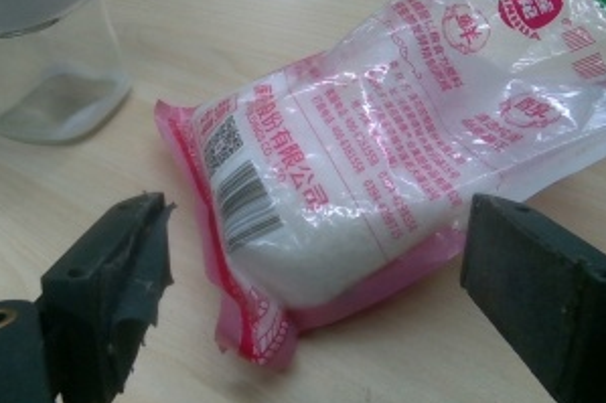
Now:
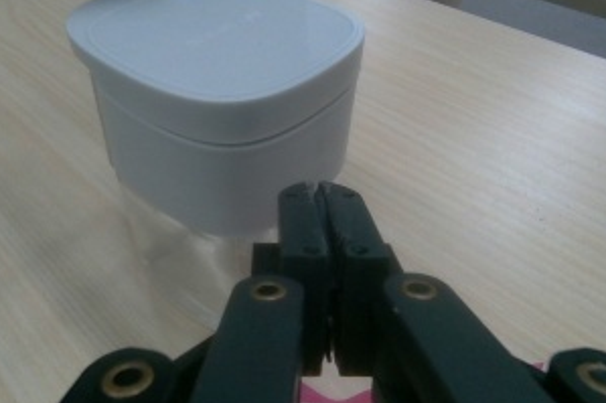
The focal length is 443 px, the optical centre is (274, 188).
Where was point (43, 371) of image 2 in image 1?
[25, 153]
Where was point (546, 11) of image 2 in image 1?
out of view
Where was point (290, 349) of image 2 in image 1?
on the gripper
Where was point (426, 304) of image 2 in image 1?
on the gripper
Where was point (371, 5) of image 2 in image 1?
out of view
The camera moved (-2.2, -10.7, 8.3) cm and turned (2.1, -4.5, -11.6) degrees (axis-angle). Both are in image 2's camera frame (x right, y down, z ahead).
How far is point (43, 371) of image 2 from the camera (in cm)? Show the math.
Same point in image 1: (25, 153)
Lens distortion: small
Corrected for the turn = (25, 153) rotated by (-2.1, 4.5, 11.6) degrees = (79, 126)
Disparity in y = 126 - 371 = -245 px
Pixels from centre = 126 - 188 = -62 px
Depth = (focal length * move down - pixels from centre * move ahead) / disparity = (443 * (-10.7) - (-62) * 8.3) / (-245) = (-4740.1 - (-514.6)) / (-245) = -4225.5 / (-245) = 17.2 cm
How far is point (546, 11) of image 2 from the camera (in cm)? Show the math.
Same point in image 1: out of view, so can't triangulate
Depth by eye ≈ 195.9 cm
